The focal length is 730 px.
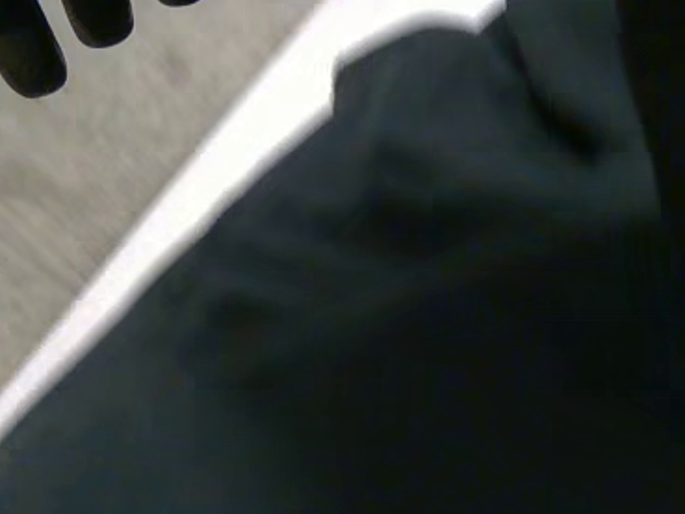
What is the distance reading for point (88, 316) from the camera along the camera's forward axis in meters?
0.582

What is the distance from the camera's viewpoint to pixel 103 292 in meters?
0.601

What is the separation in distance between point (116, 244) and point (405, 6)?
0.326m

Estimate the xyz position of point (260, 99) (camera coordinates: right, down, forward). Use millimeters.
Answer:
(-76, -147, 676)

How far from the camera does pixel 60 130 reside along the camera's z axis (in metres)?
0.618

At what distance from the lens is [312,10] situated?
769 millimetres

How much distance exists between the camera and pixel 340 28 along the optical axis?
2.167 ft

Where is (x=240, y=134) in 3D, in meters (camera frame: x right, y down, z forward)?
(-0.091, -0.109, 0.643)

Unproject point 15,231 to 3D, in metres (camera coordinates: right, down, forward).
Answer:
(-0.274, -0.022, 0.600)

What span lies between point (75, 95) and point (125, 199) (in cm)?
10.1

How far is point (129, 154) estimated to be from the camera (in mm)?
656

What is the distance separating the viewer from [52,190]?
618mm

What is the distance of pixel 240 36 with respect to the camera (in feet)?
2.359

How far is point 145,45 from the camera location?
0.660 m
